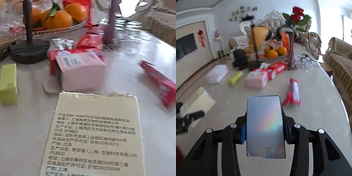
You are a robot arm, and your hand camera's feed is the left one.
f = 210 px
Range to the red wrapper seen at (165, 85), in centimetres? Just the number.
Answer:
34.6
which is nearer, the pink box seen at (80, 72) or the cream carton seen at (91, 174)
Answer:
cream carton
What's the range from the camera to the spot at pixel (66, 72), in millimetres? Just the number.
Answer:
326
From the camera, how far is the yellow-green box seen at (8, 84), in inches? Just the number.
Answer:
12.4
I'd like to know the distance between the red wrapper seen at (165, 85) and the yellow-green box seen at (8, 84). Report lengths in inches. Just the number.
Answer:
10.3
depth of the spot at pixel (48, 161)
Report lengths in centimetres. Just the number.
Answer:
7.9
